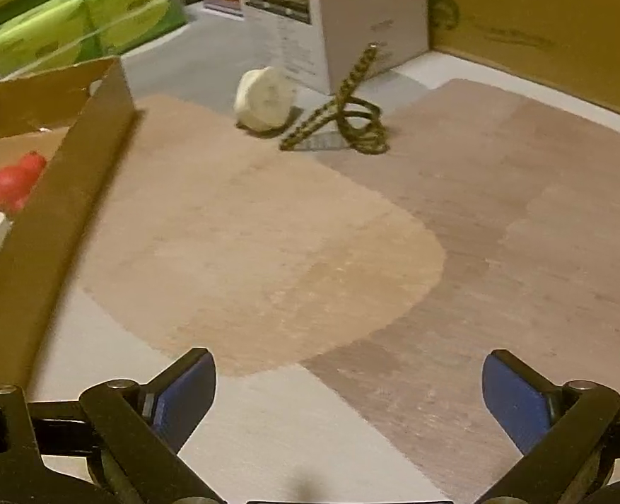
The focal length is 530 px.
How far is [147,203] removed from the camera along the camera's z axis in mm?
377

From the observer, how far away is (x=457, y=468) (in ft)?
0.706

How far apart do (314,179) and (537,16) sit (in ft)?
0.796

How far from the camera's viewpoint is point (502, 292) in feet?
0.916

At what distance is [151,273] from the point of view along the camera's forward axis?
327mm

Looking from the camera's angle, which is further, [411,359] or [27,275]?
[27,275]

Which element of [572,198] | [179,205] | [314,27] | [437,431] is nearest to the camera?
[437,431]

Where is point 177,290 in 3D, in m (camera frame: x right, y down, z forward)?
(-0.081, 0.024, 0.313)

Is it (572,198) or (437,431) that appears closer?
(437,431)

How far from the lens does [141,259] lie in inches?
13.30

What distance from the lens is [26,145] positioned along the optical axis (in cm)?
47.1

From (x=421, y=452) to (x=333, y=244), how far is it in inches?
5.63

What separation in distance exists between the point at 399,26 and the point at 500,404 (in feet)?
1.395

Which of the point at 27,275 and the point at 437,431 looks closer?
the point at 437,431

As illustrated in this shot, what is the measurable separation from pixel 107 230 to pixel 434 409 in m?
0.256

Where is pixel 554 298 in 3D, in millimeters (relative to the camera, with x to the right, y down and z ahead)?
(135, 27, 271)

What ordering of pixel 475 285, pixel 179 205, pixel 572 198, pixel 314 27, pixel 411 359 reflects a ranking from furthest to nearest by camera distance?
pixel 314 27, pixel 179 205, pixel 572 198, pixel 475 285, pixel 411 359

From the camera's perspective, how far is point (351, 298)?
0.293 m

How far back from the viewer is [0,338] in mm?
253

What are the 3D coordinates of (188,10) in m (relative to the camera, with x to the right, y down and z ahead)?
(-0.179, -0.343, 0.686)

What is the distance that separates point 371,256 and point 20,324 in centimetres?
21.4

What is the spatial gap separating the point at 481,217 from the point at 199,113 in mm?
273

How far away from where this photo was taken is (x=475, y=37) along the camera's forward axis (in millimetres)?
455
